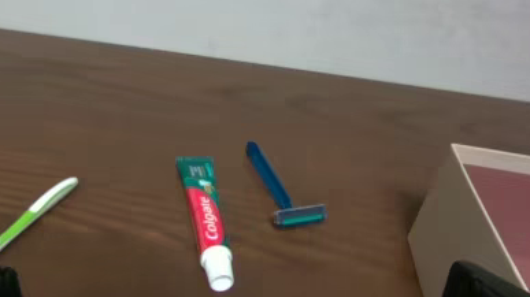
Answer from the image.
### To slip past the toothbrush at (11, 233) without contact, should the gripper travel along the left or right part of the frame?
Right

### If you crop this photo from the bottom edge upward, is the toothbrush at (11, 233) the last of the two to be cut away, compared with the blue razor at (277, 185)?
No

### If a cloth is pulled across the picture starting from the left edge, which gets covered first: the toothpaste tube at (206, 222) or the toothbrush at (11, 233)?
The toothbrush

